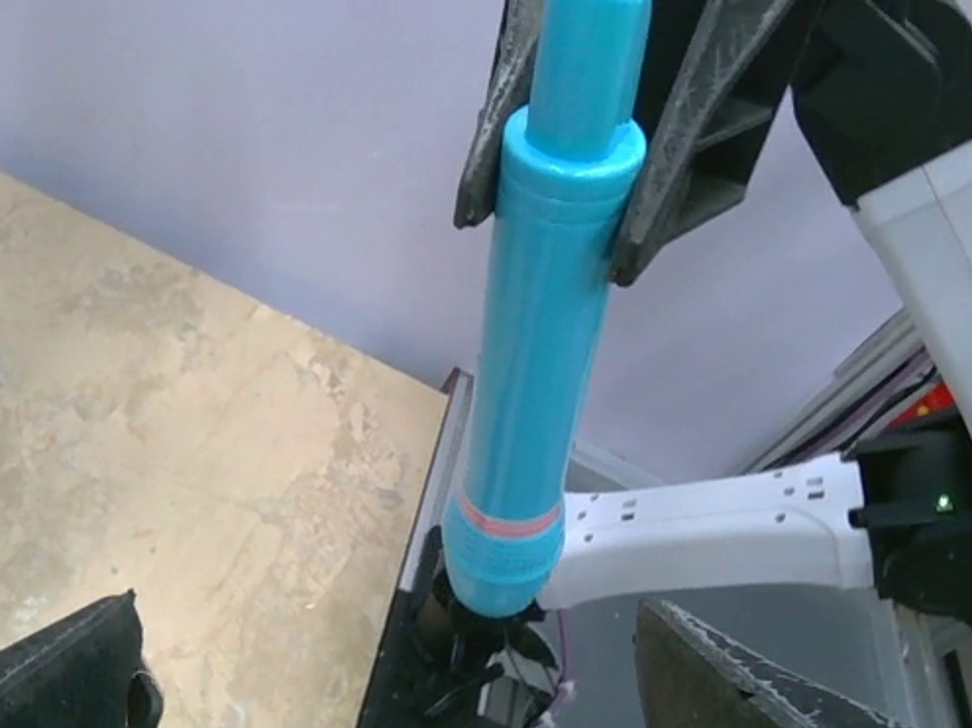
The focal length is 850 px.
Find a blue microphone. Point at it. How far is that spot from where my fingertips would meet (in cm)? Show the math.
Where the fingertips would meet: at (385, 617), depth ≈ 14.8 cm
Blue microphone: at (572, 148), depth ≈ 18.1 cm
Forward = object depth - fingertip depth = 18.1 - 14.8 = 3.3 cm
Right of the fingertips ≈ 3.8 cm
Down from the fingertips ≈ -9.5 cm
Straight-line distance = √(forward² + right² + down²) = √(3.3² + 3.8² + (-9.5)²) = 10.8 cm
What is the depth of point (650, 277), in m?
0.726
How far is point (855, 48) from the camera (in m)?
0.271
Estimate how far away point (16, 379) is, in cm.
62.6
